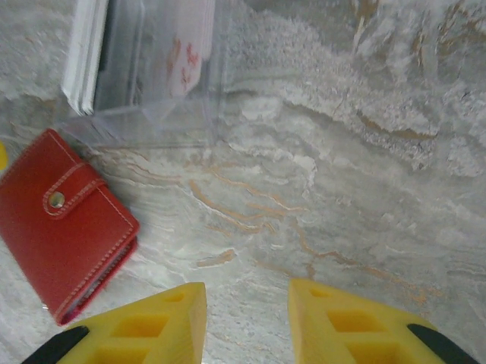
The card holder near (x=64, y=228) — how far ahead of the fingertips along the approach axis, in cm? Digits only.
8.3
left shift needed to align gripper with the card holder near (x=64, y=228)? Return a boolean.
true
